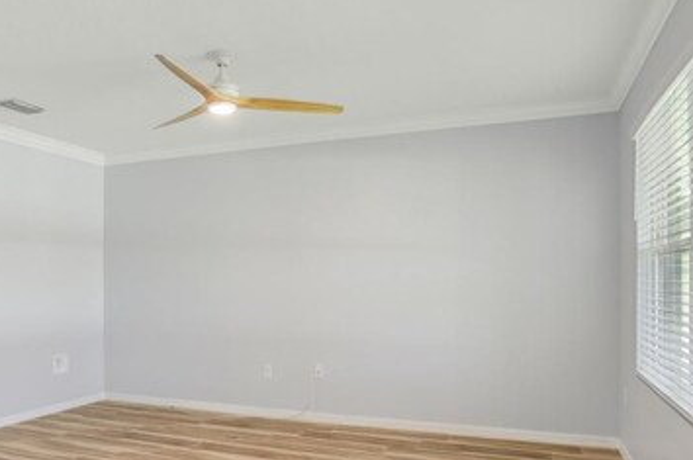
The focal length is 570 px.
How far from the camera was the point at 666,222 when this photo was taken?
3.09m

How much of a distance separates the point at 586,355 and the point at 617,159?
4.80 ft

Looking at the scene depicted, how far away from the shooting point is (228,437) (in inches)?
172

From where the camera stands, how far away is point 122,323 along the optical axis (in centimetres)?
564

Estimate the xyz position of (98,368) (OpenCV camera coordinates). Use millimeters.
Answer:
(-2628, 1471, 5610)

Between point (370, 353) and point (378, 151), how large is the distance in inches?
68.3

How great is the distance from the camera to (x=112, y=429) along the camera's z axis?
4.47 meters

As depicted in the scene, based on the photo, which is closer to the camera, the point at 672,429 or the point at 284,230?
the point at 672,429

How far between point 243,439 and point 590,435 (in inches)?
103

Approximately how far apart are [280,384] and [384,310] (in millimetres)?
1196

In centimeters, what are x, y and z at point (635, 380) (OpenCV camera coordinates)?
(176, 95, 373)

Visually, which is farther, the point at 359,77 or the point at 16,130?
the point at 16,130

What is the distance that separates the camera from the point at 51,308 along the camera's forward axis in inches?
199

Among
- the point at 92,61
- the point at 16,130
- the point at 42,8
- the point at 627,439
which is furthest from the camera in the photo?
the point at 16,130

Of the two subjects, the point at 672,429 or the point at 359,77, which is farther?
the point at 359,77

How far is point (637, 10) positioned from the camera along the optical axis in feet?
10.3

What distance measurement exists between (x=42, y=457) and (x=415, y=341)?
3.03 meters

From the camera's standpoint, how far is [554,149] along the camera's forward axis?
4.69m

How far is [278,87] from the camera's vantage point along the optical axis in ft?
12.9

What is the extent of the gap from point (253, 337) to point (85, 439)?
172 centimetres

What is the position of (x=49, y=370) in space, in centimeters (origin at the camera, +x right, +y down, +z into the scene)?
(-283, 134, 498)

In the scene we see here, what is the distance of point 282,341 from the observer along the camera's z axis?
5.13 m

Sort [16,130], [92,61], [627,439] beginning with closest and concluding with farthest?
[92,61], [627,439], [16,130]
